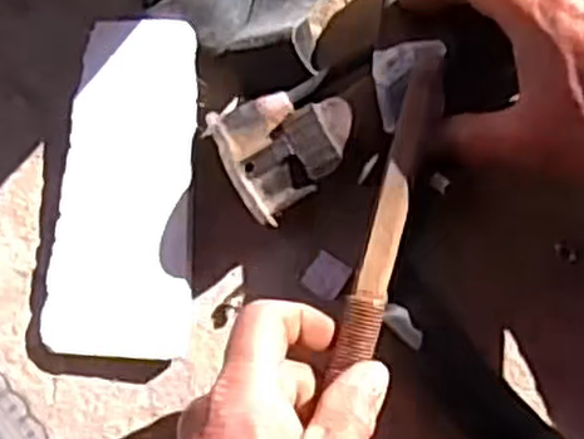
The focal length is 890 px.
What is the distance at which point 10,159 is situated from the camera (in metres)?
0.480

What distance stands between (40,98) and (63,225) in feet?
0.235

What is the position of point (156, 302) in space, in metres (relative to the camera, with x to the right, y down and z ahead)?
(-0.071, 0.043, 0.462)

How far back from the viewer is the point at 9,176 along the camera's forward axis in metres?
0.480

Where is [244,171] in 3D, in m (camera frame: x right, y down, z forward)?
(-0.023, -0.023, 0.420)

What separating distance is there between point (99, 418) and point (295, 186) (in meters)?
0.165

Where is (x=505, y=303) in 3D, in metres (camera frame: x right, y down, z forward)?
(0.106, 0.042, 0.441)

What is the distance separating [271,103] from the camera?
441 mm

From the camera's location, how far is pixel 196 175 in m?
0.456

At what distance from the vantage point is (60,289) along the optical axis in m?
0.466

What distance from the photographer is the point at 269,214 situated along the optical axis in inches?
16.74

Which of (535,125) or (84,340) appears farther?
(84,340)

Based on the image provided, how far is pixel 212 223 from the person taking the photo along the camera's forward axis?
459mm

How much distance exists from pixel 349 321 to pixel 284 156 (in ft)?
0.273

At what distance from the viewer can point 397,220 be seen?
40.0cm

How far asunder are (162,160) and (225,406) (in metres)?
0.154

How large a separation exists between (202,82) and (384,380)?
0.178 m

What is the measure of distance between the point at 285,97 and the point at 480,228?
0.117m

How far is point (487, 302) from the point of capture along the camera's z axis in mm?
443

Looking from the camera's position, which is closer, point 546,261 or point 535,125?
point 535,125

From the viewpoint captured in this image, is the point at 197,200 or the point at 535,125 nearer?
the point at 535,125
